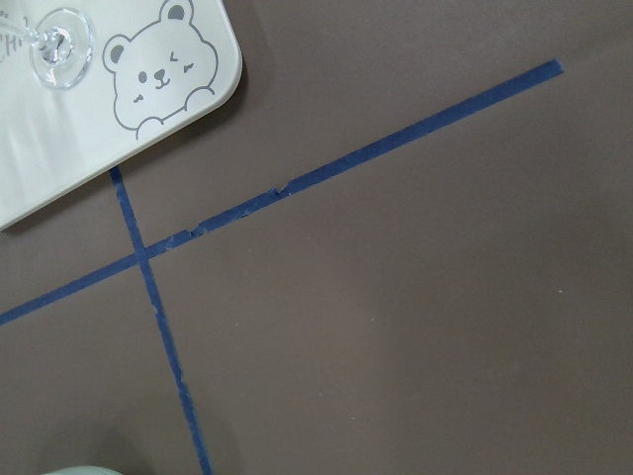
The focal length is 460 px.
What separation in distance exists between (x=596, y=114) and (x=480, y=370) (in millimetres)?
168

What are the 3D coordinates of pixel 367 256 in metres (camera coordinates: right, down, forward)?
(0.034, 0.014, 0.310)

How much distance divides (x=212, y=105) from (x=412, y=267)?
0.185 m

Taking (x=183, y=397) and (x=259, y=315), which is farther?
(x=183, y=397)

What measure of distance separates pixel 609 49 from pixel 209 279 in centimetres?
30.1

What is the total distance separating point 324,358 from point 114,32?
0.313 metres

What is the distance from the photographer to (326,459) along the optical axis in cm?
31.9

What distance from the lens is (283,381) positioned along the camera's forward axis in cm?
33.0

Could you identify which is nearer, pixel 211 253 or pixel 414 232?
pixel 414 232

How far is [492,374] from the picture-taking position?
0.931 ft

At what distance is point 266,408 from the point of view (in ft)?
1.095

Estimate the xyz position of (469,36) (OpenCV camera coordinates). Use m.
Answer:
(0.095, -0.126, 0.288)

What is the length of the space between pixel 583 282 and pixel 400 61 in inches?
7.00

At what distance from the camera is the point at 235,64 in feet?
1.088

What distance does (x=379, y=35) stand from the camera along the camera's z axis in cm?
30.7

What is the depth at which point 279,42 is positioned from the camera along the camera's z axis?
0.331m

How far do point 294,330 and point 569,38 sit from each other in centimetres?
25.4

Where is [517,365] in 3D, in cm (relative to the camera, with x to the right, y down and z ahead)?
(12.2, 7.9, 27.9)

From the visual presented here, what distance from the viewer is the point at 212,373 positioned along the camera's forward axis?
34.9cm

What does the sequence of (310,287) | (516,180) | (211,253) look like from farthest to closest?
(211,253), (310,287), (516,180)

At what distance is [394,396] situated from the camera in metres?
0.303

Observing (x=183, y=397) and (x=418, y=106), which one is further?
(x=183, y=397)

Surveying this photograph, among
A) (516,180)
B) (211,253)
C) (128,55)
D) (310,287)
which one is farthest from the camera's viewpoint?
(128,55)
